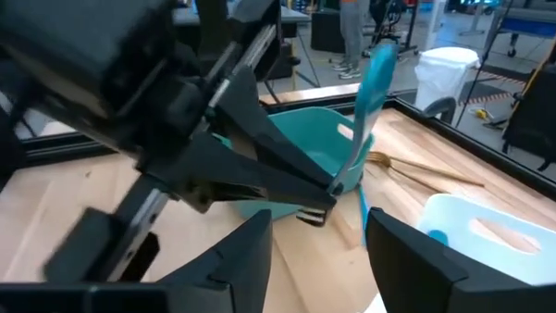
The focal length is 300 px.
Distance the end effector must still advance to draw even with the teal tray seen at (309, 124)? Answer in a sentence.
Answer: The forward offset of the teal tray from the gripper's fingertips along the gripper's axis is 38.4 cm.
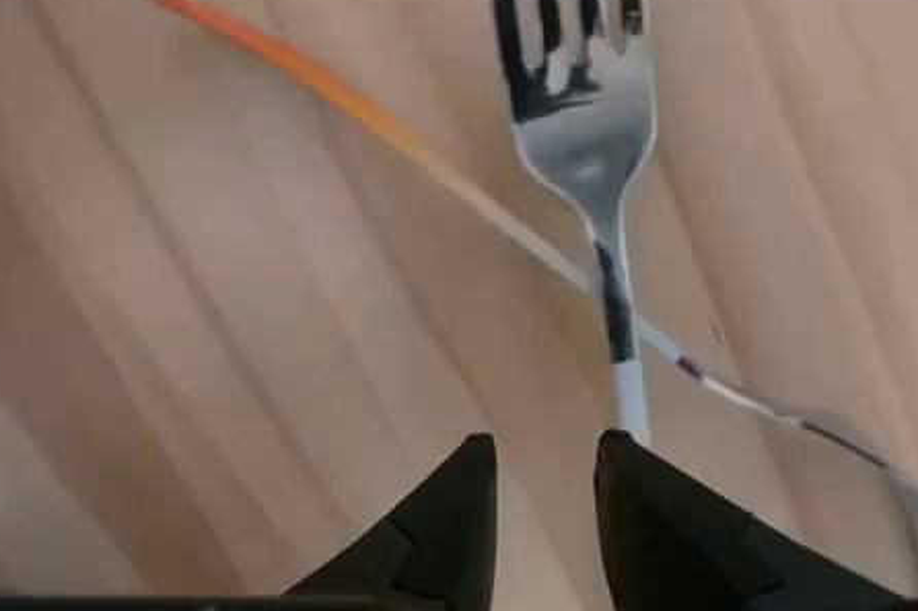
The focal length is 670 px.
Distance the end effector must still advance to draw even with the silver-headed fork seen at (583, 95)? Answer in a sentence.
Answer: The forward offset of the silver-headed fork seen at (583, 95) from the gripper's fingertips along the gripper's axis is 3.1 cm.
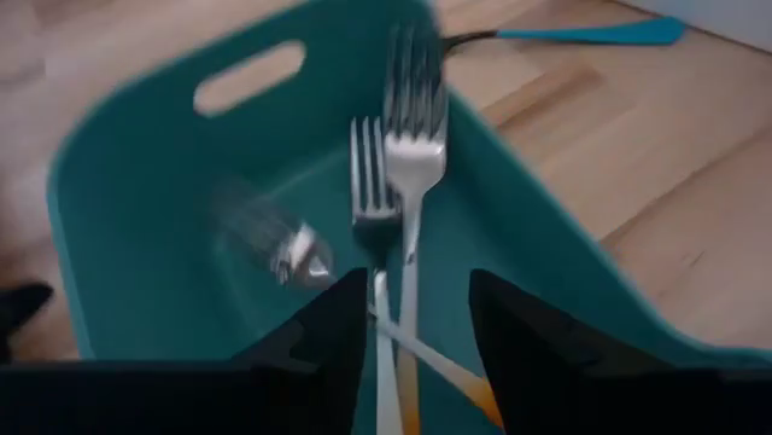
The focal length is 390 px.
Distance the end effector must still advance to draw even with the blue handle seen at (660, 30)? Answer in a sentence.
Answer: The forward offset of the blue handle from the gripper's fingertips along the gripper's axis is 16.0 cm.
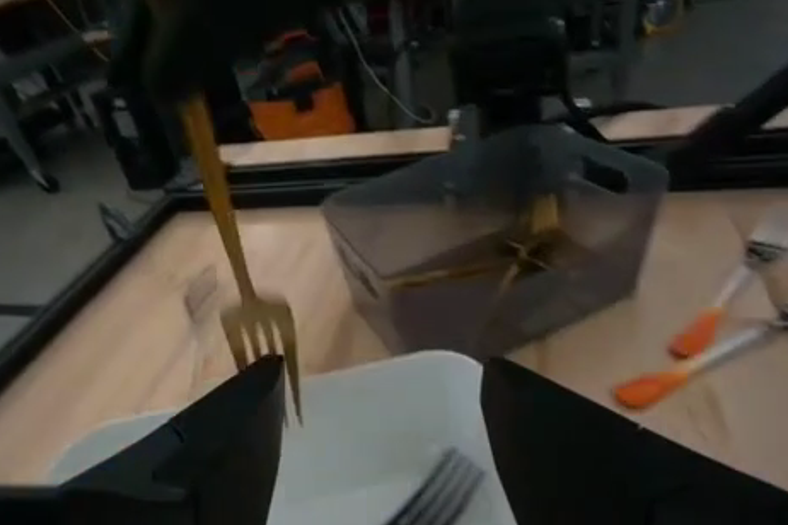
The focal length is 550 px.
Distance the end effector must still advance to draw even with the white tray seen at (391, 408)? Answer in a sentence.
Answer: The forward offset of the white tray from the gripper's fingertips along the gripper's axis is 13.1 cm.
